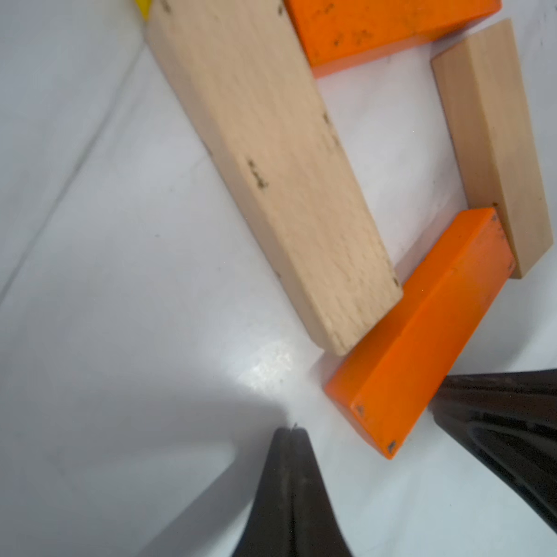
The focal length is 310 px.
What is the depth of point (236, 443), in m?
0.089
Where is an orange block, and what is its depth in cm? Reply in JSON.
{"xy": [385, 381], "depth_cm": 9.7}
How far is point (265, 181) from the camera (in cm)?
7.2
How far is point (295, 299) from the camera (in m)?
0.089
